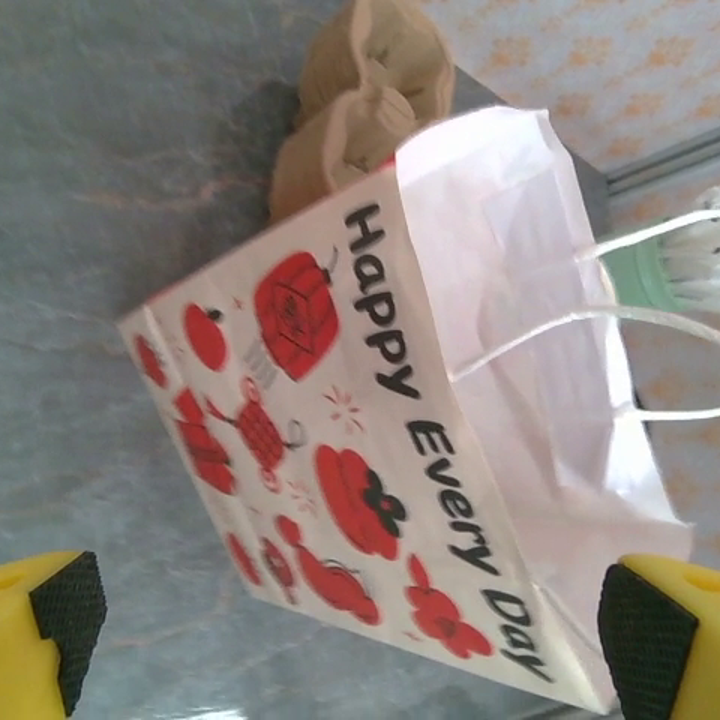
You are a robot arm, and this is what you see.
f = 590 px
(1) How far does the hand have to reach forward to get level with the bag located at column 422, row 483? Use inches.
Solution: About 4.1 in.
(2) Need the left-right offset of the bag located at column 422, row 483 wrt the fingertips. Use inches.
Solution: Approximately 1.0 in right.
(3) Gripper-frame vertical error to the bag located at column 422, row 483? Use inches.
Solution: Go 2.4 in down.
